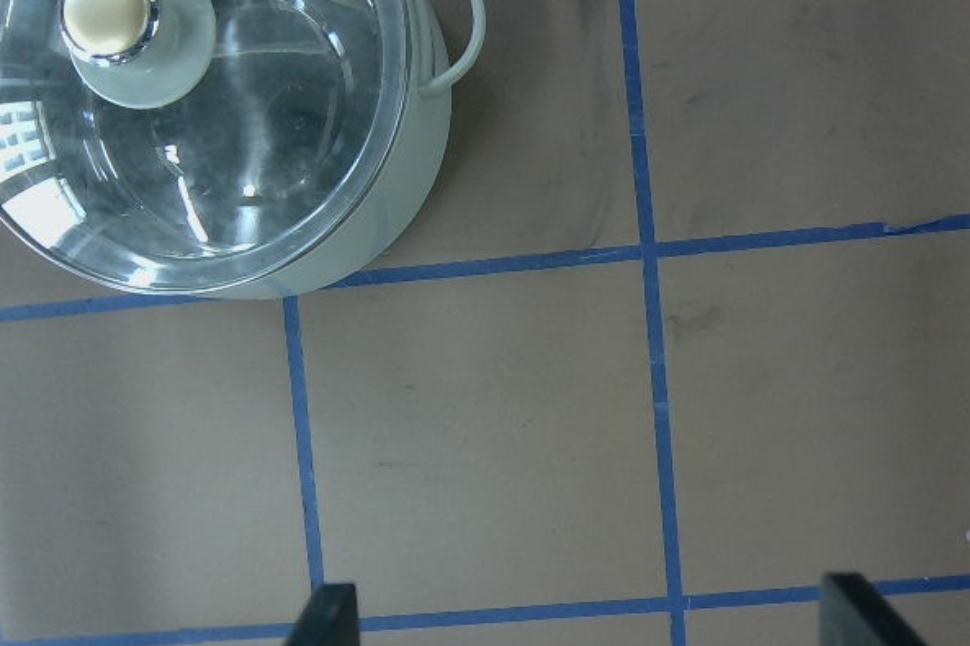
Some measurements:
> Which way should the end effector shift to line up with the lid at column 139, row 133, left or right?
A. right
B. left
B. left
> fingertips to the lid at column 139, row 133, forward component along the tool axis only?
A. 15 centimetres
B. 30 centimetres
C. 4 centimetres
D. 8 centimetres
B. 30 centimetres
